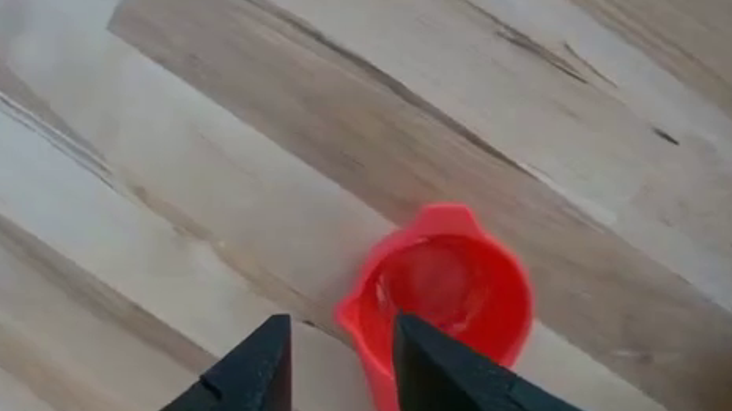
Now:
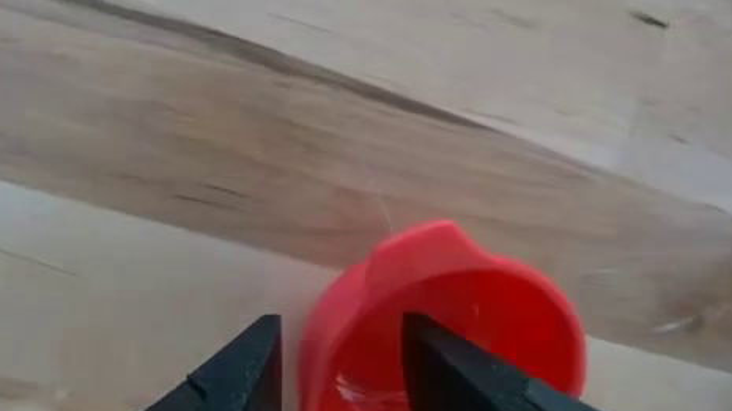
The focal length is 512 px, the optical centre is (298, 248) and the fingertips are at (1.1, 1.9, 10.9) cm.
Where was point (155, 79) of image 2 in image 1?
[336, 86]
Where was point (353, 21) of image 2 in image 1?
[461, 84]
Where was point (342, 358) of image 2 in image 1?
[383, 279]
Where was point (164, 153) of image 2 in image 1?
[327, 128]
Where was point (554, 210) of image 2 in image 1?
[558, 239]
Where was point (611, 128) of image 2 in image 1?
[615, 198]
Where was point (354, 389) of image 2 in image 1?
[385, 295]
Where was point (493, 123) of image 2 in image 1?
[532, 171]
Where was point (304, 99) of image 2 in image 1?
[417, 122]
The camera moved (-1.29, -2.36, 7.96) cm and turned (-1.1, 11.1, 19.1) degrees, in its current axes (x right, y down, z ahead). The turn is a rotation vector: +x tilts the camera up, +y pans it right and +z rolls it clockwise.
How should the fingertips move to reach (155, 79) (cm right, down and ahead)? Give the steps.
In image 1: (336, 86)
Lens distortion: small
With the camera's turn undone = (336, 86) rotated by (1.1, -11.1, -19.1) degrees = (180, 86)
Shift in x = 180 − 155 = 25 px
Pixels from centre = 180 − 298 = -118 px
Depth = (focal length × move right − pixels from centre × move ahead) / shift = (512 × (-1.29) − (-118) × 7.96) / 25 = (-660.48 − (-939.28)) / 25 = 278.8 / 25 = 11.2 cm
Right of the camera = (x − centre x) × depth / focal length = (155 − 298) × 11.2 / 512 = -3.1 cm
Down from the camera = (y − centre y) × depth / focal length = (79 − 248) × 11.2 / 512 = -3.7 cm
From the fingertips = (right, down, depth) − fingertips = (-3.1, -3.7, 11.2) − (1.1, 1.9, 10.9) = (-4.2, -5.6, 0.3) cm
Would the fingertips close on that exact spot? no
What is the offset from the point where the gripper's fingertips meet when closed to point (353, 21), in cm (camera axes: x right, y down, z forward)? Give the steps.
In image 1: (461, 84)
Lens distortion: small
With the camera's turn undone = (461, 84) rotated by (1.1, -11.1, -19.1) degrees = (298, 51)
Shift in x = 298 − 353 = -55 px
Pixels from centre = 298 − 298 = 0 px
Depth = (focal length × move right − pixels from centre × move ahead) / shift = (512 × (-1.29) − 0 × 7.96) / (-55) = (-660.48 − 0) / (-55) = -660.48 / (-55) = 12.0 cm
Right of the camera = (x − centre x) × depth / focal length = (353 − 298) × 12.0 / 512 = 1.3 cm
Down from the camera = (y − centre y) × depth / focal length = (21 − 248) × 12.0 / 512 = -5.3 cm
From the fingertips = (right, down, depth) − fingertips = (1.3, -5.3, 12.0) − (1.1, 1.9, 10.9) = (0.2, -7.2, 1.1) cm
Would the fingertips close on that exact spot? no
